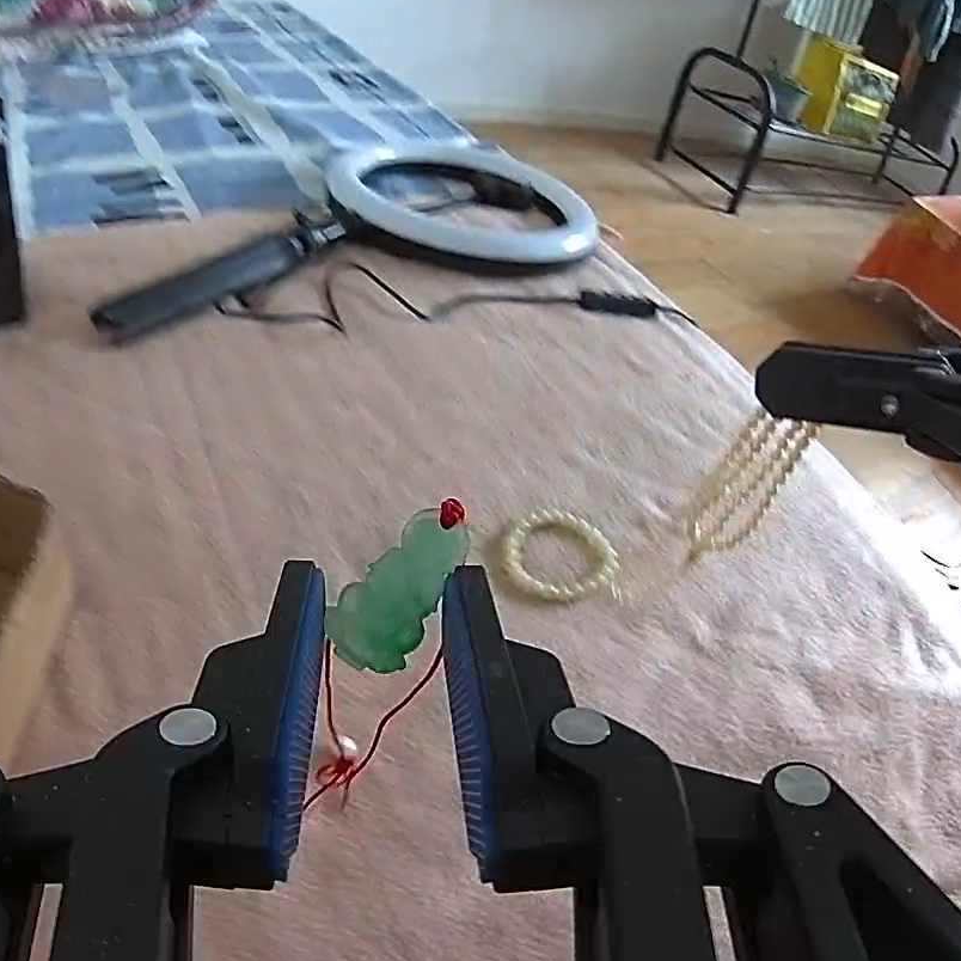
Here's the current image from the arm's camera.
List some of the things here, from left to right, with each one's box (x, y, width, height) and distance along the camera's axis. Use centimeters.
- white ring light: [325, 145, 274, 123]; 61.0 cm
- pearl bracelet: [501, 507, 118, 97]; 36.0 cm
- yellow box: [795, 35, 104, 105]; 173.7 cm

